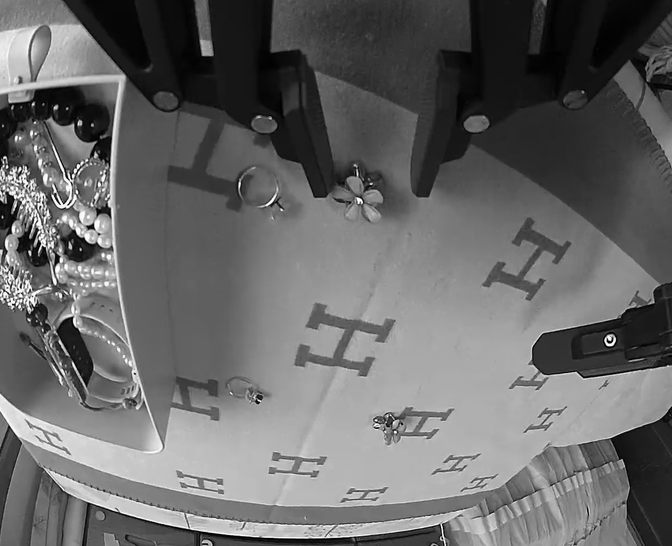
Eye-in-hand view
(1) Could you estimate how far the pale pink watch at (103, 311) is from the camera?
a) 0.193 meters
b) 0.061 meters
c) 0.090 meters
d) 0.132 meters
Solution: d) 0.132 meters
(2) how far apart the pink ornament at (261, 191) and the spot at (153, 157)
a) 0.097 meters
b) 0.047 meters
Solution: b) 0.047 meters
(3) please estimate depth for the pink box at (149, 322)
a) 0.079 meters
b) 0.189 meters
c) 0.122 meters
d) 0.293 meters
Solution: c) 0.122 meters
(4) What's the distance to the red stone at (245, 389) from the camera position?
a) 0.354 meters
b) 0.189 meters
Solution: b) 0.189 meters
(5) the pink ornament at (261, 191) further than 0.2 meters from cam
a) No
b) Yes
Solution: a) No
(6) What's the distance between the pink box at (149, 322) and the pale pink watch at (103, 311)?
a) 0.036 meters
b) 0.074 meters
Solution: a) 0.036 meters
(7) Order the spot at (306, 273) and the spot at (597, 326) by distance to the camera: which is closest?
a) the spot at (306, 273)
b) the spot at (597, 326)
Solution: b) the spot at (597, 326)
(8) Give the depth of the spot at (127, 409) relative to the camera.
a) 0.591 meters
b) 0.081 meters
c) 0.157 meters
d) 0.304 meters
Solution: c) 0.157 meters
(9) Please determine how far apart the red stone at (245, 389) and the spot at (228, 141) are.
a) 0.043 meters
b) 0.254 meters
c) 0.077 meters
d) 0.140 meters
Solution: d) 0.140 meters
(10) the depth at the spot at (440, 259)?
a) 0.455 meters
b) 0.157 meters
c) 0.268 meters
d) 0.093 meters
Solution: b) 0.157 meters
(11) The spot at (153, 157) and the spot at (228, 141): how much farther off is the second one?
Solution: 0.020 meters
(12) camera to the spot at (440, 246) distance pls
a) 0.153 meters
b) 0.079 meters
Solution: a) 0.153 meters
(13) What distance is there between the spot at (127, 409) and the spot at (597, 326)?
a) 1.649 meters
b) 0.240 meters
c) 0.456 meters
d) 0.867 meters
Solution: b) 0.240 meters
